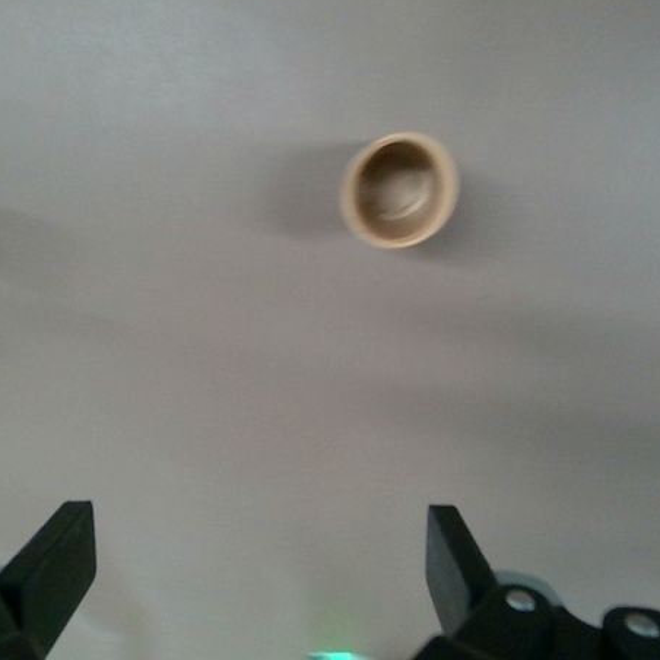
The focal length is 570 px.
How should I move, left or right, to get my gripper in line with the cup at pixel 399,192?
The cup at pixel 399,192? right.
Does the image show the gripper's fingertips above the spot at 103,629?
Yes.
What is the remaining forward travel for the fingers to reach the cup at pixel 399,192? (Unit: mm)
379 mm or so.
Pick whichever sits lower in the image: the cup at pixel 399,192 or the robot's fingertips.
In the image, the robot's fingertips appear lower than the cup at pixel 399,192.
